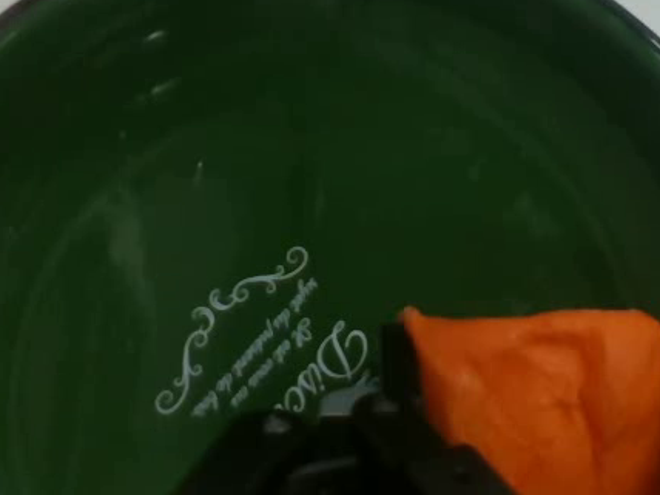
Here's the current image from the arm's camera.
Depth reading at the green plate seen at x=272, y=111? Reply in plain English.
The z-distance from the camera to the green plate seen at x=272, y=111 is 9.6 inches.

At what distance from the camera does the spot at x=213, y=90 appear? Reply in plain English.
The spot at x=213, y=90 lies at roughly 9.7 inches from the camera.

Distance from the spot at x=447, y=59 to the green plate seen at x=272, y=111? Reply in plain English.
The actual distance between the green plate seen at x=272, y=111 and the spot at x=447, y=59 is close to 1.9 inches.

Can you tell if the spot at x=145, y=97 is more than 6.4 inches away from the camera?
yes

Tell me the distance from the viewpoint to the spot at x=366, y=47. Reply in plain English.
Seen from the camera, the spot at x=366, y=47 lies at a depth of 9.4 inches.

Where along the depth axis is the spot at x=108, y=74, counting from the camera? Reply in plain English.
The distance between the camera and the spot at x=108, y=74 comes out to 9.5 inches.

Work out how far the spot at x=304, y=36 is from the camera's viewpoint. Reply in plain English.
As far as I can tell, the spot at x=304, y=36 is 9.5 inches from the camera.

